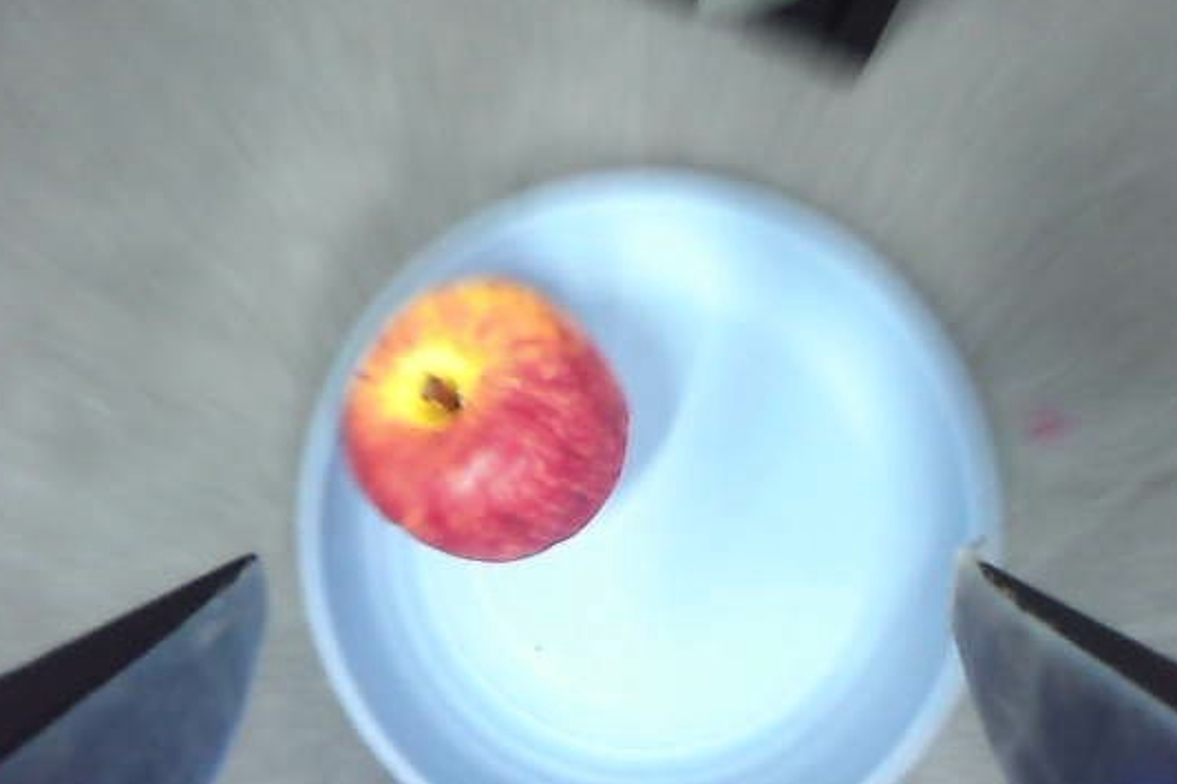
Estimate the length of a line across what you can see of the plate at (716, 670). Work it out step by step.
Actual size ≈ 21.3 cm
Opposite edges: (298, 512), (996, 531)
Size in the image = √((996 − 298)² + (531 − 512)²) = 698 px
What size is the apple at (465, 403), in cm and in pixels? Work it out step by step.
Actual size ≈ 7.4 cm
Opposite edges: (386, 324), (584, 522)
Size in the image = √((584 − 386)² + (522 − 324)²) = 280 px
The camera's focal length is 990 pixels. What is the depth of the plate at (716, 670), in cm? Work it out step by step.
Distance = focal length × actual size ÷ size in the image = 990 × 21.3 ÷ 698 = 30.2 cm
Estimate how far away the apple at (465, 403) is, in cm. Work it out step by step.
Distance = focal length × actual size ÷ size in the image = 990 × 7.4 ÷ 280 = 26.2 cm
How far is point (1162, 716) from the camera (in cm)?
9.1
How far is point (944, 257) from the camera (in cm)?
32.8
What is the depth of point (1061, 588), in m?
0.32
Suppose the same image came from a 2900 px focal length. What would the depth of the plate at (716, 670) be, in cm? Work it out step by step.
Distance = focal length × actual size ÷ size in the image = 2900 × 21.3 ÷ 698 = 88.5 cm
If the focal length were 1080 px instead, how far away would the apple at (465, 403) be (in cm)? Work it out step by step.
Distance = focal length × actual size ÷ size in the image = 1080 × 7.4 ÷ 280 = 28.5 cm
